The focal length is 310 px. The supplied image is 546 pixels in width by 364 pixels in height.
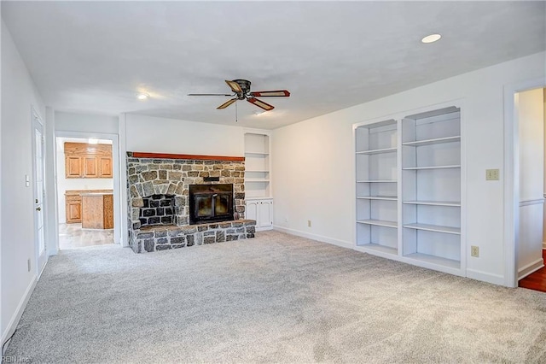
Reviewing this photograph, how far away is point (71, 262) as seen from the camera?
4.66 metres

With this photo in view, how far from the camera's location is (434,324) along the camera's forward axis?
252 cm

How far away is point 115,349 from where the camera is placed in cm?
222

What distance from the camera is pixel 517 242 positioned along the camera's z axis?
3359mm

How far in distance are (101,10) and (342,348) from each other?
9.85ft

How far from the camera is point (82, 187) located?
932 centimetres

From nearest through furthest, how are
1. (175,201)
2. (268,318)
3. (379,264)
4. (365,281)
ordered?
(268,318), (365,281), (379,264), (175,201)

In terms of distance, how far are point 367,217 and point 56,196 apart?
547 centimetres

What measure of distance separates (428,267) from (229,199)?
399 cm

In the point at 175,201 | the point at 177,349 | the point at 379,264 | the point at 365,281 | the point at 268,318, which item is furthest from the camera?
the point at 175,201

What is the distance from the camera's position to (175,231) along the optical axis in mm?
5465

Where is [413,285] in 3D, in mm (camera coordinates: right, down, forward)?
(1573, 1162, 3432)

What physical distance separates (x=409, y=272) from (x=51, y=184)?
19.2 feet

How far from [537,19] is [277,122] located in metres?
4.49

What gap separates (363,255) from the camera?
482 cm

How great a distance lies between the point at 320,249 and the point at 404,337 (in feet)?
9.73

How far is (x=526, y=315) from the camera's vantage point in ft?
8.69

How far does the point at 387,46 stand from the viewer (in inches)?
115

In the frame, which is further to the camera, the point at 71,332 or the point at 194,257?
the point at 194,257

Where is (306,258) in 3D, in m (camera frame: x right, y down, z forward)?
(0.51, 1.16, 4.66)

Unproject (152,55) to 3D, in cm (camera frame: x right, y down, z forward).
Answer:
(-119, -125, 302)

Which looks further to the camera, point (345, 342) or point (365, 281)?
point (365, 281)

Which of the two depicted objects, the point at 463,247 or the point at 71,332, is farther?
the point at 463,247
